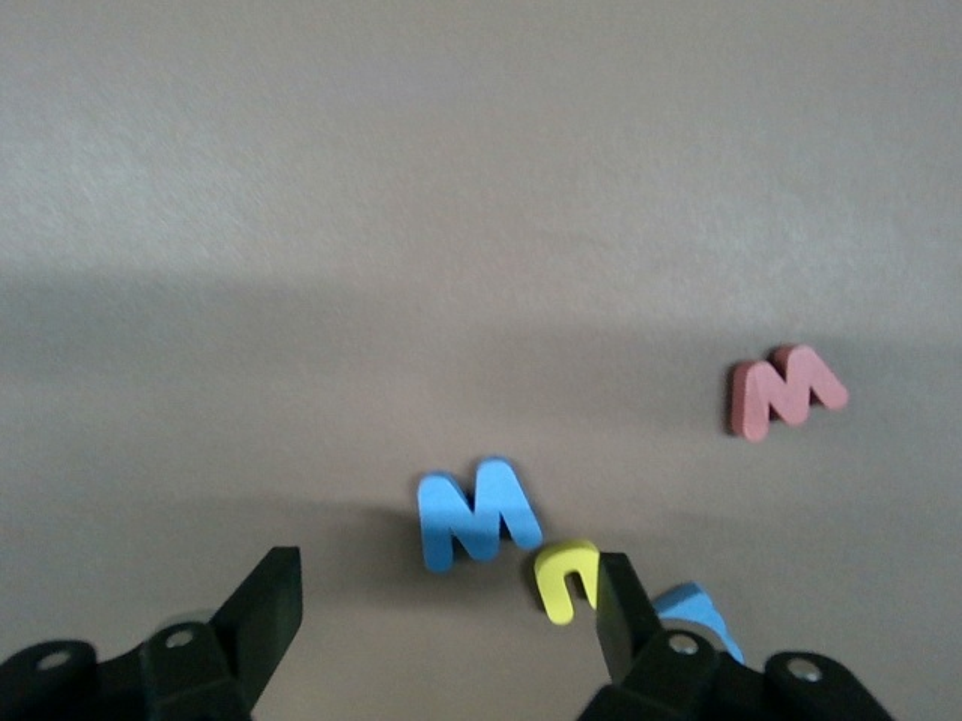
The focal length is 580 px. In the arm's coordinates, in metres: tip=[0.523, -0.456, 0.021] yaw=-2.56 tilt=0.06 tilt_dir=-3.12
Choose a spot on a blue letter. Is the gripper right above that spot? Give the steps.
Blue letter: pixel (478, 515)
Going straight down, the gripper lands at: (450, 553)
Offset right in the picture ≈ 0.010 m
Offset up in the picture ≈ 0.013 m
Picture right, in the arm's axes = (cos(yaw), sin(yaw)) = (cos(-2.56), sin(-2.56)) = (-0.836, -0.549)
Picture up, in the arm's axes = (-sin(yaw), cos(yaw)) = (0.549, -0.836)
Move = offset right × picture right + offset up × picture up = 0.010 × (-0.836, -0.549) + 0.013 × (0.549, -0.836) = (-0.001, -0.016) m
Target = tip + move = (0.523, -0.456) + (-0.001, -0.016) = (0.522, -0.472) m
Length of the move = √((-0.001)² + (-0.016)²) = 0.016 m
Lined up (within 0.02 m)? 0.016 < 0.02, so yes
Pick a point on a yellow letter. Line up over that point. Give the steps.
Yellow letter: pixel (553, 580)
Going straight down, the gripper lands at: (450, 553)
Offset right in the picture ≈ 0.034 m
Offset up in the picture ≈ -0.010 m
Picture right, in the arm's axes = (cos(yaw), sin(yaw)) = (cos(-2.56), sin(-2.56)) = (-0.836, -0.549)
Picture up, in the arm's axes = (-sin(yaw), cos(yaw)) = (0.549, -0.836)
Move = offset right × picture right + offset up × picture up = 0.034 × (-0.836, -0.549) + (-0.010) × (0.549, -0.836) = (-0.034, -0.010) m
Target = tip + move = (0.523, -0.456) + (-0.034, -0.010) = (0.489, -0.466) m
Length of the move = √((-0.034)² + (-0.010)²) = 0.035 m
Lined up to begin with (within 0.02 m)? 0.035 ≥ 0.02, so no
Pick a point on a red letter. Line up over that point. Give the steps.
Red letter: pixel (785, 392)
Going straight down, the gripper lands at: (450, 553)
Offset right in the picture ≈ 0.108 m
Offset up in the picture ≈ 0.050 m
Picture right, in the arm's axes = (cos(yaw), sin(yaw)) = (cos(-2.56), sin(-2.56)) = (-0.836, -0.549)
Picture up, in the arm's axes = (-sin(yaw), cos(yaw)) = (0.549, -0.836)
Move = offset right × picture right + offset up × picture up = 0.108 × (-0.836, -0.549) + 0.050 × (0.549, -0.836) = (-0.063, -0.101) m
Target = tip + move = (0.523, -0.456) + (-0.063, -0.101) = (0.460, -0.557) m
Length of the move = √((-0.063)² + (-0.101)²) = 0.119 m
Lined up to begin with (within 0.02 m)? 0.119 ≥ 0.02, so no
